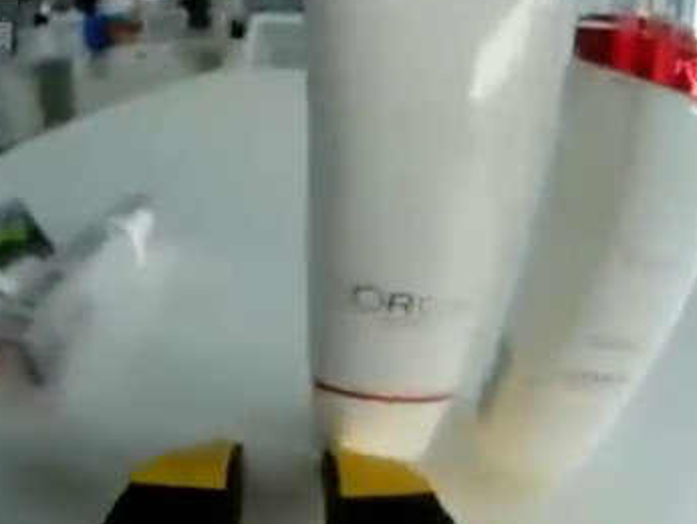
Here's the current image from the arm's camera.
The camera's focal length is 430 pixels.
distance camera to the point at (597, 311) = 3.2 inches
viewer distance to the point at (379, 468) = 3.9 inches
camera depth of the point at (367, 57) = 2.4 inches
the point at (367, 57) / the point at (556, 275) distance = 2.5 inches
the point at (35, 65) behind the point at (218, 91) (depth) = 59.0 inches
